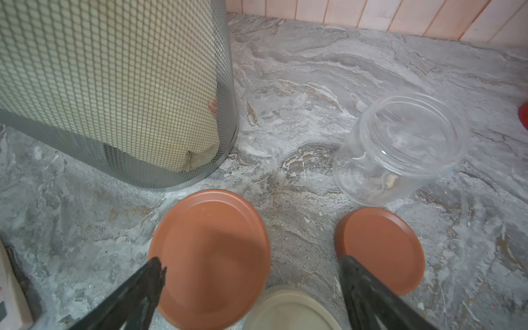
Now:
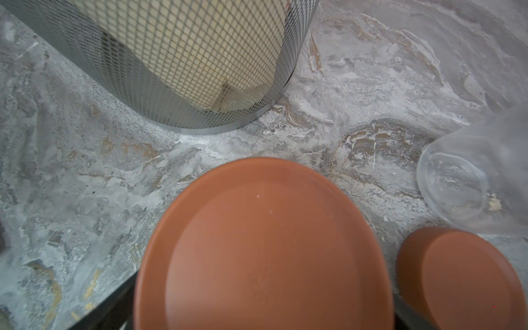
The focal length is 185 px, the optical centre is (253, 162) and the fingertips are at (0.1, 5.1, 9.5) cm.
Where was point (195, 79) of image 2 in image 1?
[167, 155]
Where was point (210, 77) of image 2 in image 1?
[176, 150]
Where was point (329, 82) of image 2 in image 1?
[264, 129]
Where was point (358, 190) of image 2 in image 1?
[297, 198]
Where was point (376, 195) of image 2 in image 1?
[310, 198]
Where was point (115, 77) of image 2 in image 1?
[117, 168]
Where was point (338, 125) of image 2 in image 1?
[275, 157]
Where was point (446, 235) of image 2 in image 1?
[357, 212]
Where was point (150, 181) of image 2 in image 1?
[147, 232]
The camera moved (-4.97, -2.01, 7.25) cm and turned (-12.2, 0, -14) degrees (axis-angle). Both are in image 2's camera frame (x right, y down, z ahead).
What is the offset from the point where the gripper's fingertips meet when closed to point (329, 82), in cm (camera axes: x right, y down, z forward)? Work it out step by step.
In image 1: (264, 129)
Lens distortion: small
Corrected for the turn = (264, 129) rotated by (12.2, 0, 14) degrees = (278, 90)
Parallax in x = 278 − 329 = -51 px
Pixels from centre = 278 − 253 = 25 px
Depth = (focal length × move right − pixels from centre × move ahead) ÷ parallax = (185 × (-4.97) − 25 × 7.25) ÷ (-51) = (-919.45 − 181.25) ÷ (-51) = -1100.7 ÷ (-51) = 21.6 cm
Right of the camera ≈ 9.0 cm
Down from the camera ≈ -8.8 cm
From the fingertips = (right, down, depth) − fingertips = (9.0, -8.8, 21.6) − (0.1, 5.1, 9.5) = (8.9, -13.9, 12.1) cm
Between the fingers? no
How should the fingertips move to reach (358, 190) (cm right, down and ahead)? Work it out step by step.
In image 1: (297, 198)
Lens distortion: small
Corrected for the turn = (297, 198) rotated by (12.2, 0, 14) degrees = (291, 168)
Parallax in x = 291 − 358 = -67 px
Pixels from centre = 291 − 253 = 38 px
Depth = (focal length × move right − pixels from centre × move ahead) ÷ parallax = (185 × (-4.97) − 38 × 7.25) ÷ (-67) = (-919.45 − 275.5) ÷ (-67) = -1194.95 ÷ (-67) = 17.8 cm
Right of the camera ≈ 10.1 cm
Down from the camera ≈ 2.5 cm
From the fingertips = (right, down, depth) − fingertips = (10.1, 2.5, 17.8) − (0.1, 5.1, 9.5) = (10.0, -2.6, 8.3) cm
Between the fingers? no
